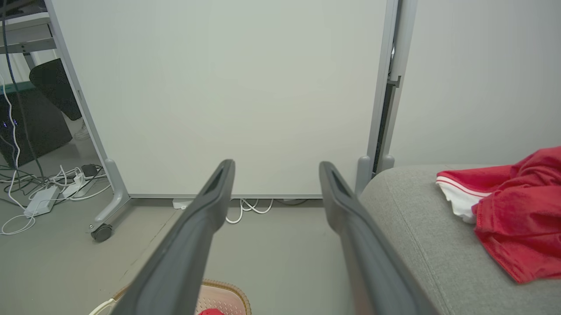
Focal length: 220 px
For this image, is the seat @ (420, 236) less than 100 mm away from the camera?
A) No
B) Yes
A
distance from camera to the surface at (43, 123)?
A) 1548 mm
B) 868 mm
A
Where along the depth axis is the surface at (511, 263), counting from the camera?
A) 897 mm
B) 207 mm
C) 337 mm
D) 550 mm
B
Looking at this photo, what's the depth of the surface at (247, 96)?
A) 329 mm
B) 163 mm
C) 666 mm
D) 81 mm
C
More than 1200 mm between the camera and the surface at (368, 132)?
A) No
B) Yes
A
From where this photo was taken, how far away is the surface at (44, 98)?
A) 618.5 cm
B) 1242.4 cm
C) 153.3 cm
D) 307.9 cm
C
